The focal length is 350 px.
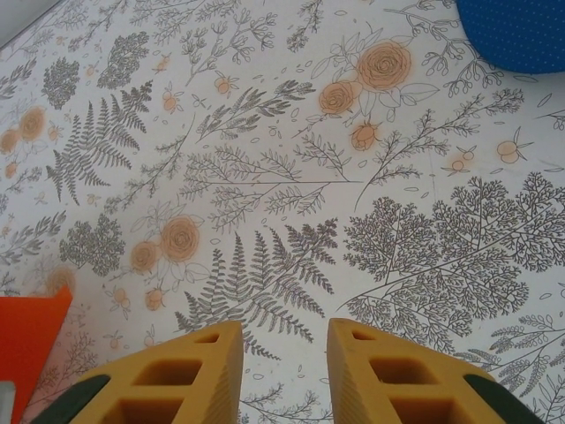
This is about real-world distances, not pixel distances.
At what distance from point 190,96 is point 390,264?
0.229 m

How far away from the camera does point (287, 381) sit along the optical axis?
0.823 feet

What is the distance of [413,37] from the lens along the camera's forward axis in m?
0.255

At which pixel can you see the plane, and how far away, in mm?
[26,339], 314 mm

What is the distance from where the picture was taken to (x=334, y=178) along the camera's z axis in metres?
0.261

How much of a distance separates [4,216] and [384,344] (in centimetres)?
46.0

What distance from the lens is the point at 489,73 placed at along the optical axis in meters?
0.233

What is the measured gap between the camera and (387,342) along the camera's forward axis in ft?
0.254

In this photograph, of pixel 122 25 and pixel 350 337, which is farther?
pixel 122 25

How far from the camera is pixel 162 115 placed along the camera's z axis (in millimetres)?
329

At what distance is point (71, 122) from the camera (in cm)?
37.2

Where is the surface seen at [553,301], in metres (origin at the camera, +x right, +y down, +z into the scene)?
(0.159, 0.053, 0.203)

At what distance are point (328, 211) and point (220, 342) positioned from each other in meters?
0.189

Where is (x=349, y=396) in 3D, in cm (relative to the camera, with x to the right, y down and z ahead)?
(1.3, 3.7, 6.9)

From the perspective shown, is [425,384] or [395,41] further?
[395,41]

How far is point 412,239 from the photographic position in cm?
23.5

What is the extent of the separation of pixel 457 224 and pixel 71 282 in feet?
1.136

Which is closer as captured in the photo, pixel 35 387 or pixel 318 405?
pixel 318 405
